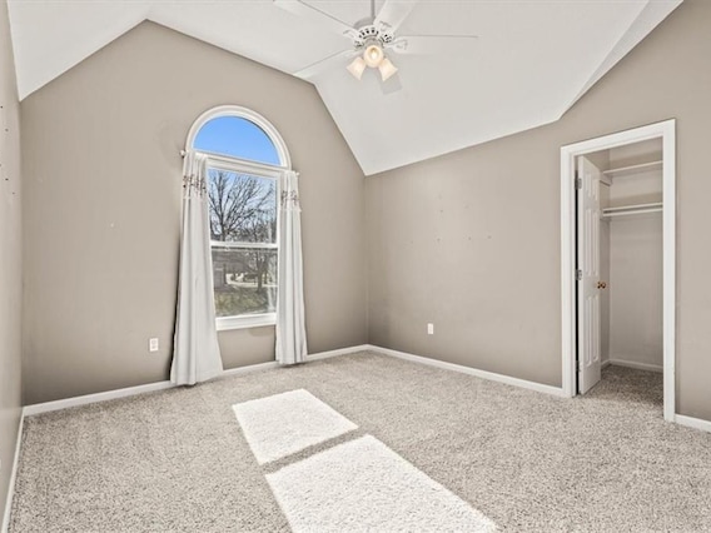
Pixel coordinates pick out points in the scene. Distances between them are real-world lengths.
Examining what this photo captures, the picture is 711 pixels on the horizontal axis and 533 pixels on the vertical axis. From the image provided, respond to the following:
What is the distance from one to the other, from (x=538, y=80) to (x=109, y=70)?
11.8 feet

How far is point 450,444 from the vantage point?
96.7 inches

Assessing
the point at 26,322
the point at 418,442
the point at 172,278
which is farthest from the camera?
the point at 172,278

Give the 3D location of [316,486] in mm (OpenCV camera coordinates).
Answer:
(-200, 1121, 2024)

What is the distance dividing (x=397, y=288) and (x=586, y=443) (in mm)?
2748

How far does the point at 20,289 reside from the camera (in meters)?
2.80

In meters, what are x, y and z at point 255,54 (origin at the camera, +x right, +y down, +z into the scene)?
(-1.02, -2.19, 4.09)

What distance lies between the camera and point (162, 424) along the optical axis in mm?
2830

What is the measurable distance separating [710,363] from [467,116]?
274 centimetres

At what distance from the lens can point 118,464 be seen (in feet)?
7.44

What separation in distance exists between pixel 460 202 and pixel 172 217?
2.85m

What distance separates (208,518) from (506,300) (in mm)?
3007

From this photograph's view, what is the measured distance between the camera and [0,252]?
179cm

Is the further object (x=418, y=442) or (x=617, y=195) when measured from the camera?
(x=617, y=195)

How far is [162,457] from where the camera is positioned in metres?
2.36

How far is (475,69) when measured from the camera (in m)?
3.39

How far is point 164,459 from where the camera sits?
2.33 meters

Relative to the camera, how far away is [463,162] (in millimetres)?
4111

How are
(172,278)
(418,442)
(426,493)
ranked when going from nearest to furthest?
1. (426,493)
2. (418,442)
3. (172,278)

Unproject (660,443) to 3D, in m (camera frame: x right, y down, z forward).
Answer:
(1.89, 1.09, 2.41)

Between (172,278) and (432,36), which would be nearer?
(432,36)

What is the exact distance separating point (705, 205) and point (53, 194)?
473 centimetres

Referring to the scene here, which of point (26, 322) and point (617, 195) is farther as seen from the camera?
point (617, 195)
